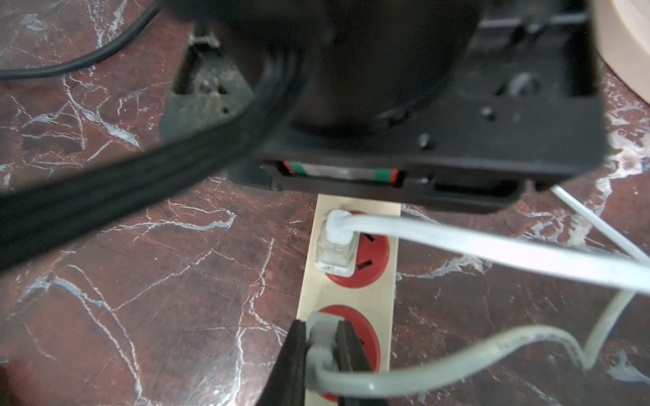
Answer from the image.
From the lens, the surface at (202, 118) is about 6.2 cm away.
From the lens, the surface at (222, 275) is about 14.6 cm away.
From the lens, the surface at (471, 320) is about 13.7 cm away.
